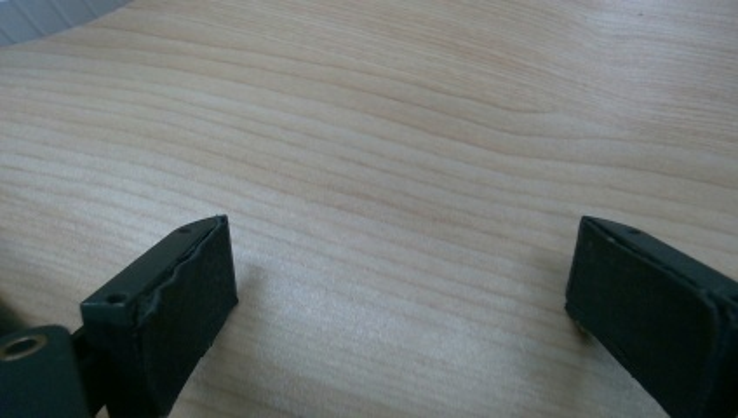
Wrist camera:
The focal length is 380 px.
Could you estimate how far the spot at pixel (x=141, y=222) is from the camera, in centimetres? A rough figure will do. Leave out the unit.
11
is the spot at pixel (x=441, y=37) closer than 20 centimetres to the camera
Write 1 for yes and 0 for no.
1
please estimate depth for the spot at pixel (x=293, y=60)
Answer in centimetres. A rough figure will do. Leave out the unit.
14
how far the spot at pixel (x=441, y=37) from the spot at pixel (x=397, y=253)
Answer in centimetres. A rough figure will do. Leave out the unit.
9
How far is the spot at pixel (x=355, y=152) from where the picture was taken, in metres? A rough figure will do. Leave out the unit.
0.12
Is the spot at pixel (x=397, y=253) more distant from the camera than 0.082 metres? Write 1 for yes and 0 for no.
1
